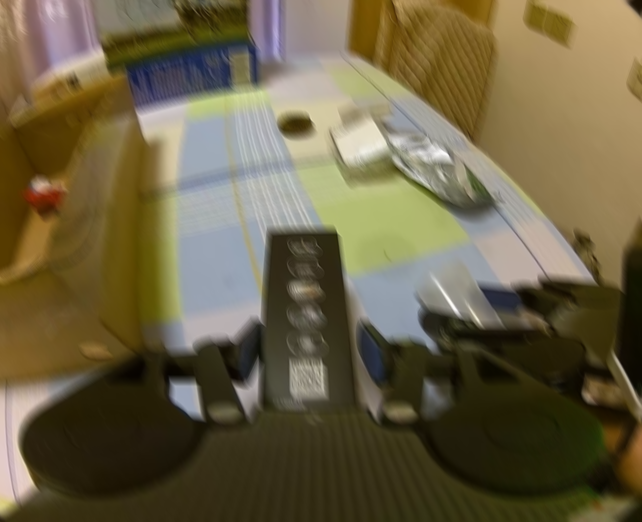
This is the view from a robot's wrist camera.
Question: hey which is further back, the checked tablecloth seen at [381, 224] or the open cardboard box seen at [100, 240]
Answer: the checked tablecloth

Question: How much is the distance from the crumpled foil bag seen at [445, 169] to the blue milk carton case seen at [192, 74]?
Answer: 460 millimeters

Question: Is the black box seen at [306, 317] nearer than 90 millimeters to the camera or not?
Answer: no

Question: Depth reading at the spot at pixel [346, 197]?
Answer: 325 millimeters

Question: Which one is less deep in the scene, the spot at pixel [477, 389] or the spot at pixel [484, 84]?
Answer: the spot at pixel [477, 389]

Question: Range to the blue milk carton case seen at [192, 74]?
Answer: 447 millimeters

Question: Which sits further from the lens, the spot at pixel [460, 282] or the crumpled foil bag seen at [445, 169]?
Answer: the crumpled foil bag seen at [445, 169]

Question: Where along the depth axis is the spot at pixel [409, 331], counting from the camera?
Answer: 229 millimeters

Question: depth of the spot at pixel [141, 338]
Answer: 210 millimeters

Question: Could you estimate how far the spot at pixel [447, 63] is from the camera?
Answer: 686 millimeters

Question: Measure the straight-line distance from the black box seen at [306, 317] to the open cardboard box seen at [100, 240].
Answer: 158 millimeters

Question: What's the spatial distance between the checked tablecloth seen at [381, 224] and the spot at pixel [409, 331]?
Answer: 119 millimeters

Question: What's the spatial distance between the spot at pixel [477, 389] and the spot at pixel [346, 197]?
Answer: 280 millimeters

